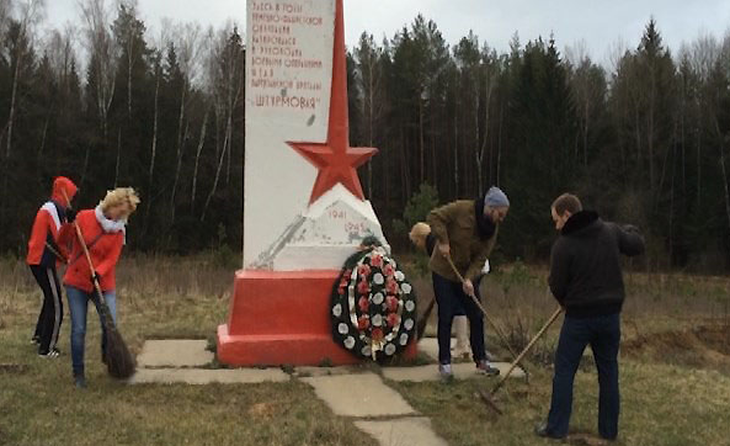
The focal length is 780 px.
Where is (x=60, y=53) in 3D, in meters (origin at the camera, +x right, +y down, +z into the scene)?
(-13.74, -7.65, 34.85)

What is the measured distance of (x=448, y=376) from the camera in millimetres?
6472

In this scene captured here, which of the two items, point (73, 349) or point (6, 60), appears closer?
point (73, 349)

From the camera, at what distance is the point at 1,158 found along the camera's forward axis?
30.1 meters

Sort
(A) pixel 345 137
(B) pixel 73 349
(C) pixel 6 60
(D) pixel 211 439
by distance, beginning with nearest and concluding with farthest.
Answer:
(D) pixel 211 439
(B) pixel 73 349
(A) pixel 345 137
(C) pixel 6 60

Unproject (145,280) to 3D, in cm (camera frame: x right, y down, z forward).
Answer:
(-381, 99, 1347)

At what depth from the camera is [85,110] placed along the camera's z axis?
32.8m

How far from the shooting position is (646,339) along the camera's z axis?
1316cm

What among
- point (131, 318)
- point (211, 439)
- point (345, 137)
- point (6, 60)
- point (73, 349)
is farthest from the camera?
point (6, 60)

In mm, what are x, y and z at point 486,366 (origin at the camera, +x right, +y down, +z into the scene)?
(1056, 1243, 6775)

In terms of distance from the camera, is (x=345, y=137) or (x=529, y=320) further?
(x=529, y=320)

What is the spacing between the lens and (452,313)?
21.6 ft

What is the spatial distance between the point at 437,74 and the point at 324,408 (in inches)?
1386

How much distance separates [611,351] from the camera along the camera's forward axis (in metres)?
5.02

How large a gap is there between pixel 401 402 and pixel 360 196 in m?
2.27

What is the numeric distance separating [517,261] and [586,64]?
1136 inches

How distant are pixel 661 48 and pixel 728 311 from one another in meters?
24.9

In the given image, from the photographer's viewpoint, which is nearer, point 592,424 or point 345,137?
point 592,424

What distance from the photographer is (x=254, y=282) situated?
6.86 metres

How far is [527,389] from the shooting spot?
20.6ft

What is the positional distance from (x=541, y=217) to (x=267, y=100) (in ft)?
93.4

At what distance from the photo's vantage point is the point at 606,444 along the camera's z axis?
4.90 meters

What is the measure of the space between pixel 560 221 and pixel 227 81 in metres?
30.0
